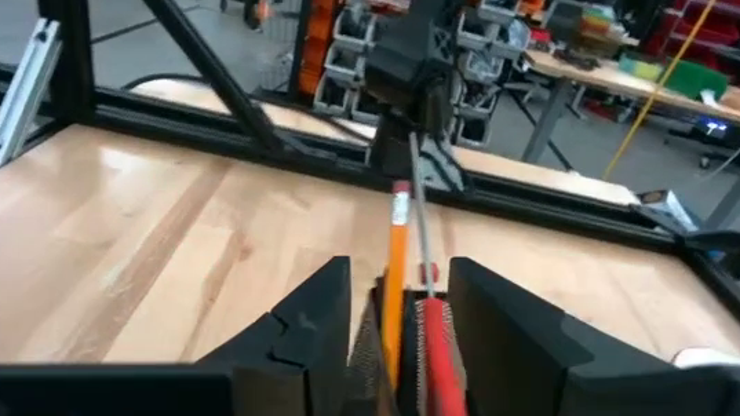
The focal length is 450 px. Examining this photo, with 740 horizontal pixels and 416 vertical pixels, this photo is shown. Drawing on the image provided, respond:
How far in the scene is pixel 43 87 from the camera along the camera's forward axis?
1.378 feet

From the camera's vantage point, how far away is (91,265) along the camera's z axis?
317 mm

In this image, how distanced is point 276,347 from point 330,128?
55.7 cm

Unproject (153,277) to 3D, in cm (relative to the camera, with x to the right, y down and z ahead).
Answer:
(-15.9, 5.1, 32.2)

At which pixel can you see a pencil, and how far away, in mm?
(396, 258), 197 mm

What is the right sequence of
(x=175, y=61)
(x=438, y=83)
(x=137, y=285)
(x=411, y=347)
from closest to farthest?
(x=411, y=347), (x=137, y=285), (x=438, y=83), (x=175, y=61)

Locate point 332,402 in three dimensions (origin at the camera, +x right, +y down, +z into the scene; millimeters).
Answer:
(-7, 34, 78)

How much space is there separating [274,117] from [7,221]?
328mm

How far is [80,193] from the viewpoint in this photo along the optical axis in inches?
14.99

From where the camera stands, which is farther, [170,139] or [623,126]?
[623,126]

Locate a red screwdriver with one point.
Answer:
(437, 349)

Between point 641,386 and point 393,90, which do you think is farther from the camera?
point 393,90

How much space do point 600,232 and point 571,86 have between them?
6.234ft

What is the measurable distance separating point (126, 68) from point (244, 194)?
8.619 ft

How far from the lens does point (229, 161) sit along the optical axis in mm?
484

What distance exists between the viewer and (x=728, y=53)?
3531 millimetres

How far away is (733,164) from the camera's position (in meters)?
3.529

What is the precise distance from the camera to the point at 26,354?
0.252 meters

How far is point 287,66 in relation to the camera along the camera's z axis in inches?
93.35
